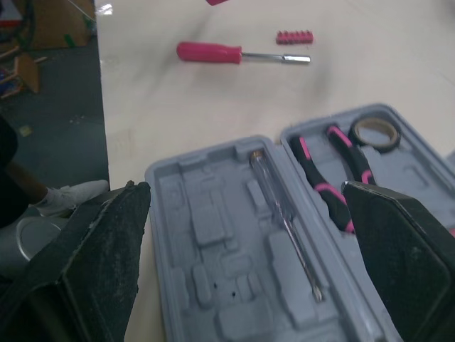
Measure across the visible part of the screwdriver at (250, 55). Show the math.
Real size: about 16.8 cm
Edge pixels: (176, 50), (309, 59)
Size in the image = sqrt((309 - 176)^2 + (59 - 50)^2) = 133 px
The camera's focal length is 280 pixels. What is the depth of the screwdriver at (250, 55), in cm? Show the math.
Depth = focal length * real size / size in the image = 280 * 16.8 / 133 = 35.4 cm
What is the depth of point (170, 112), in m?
0.308
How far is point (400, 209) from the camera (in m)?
0.069
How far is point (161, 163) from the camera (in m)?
0.250
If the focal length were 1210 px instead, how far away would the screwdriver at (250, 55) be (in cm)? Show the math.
Depth = focal length * real size / size in the image = 1210 * 16.8 / 133 = 152.8 cm
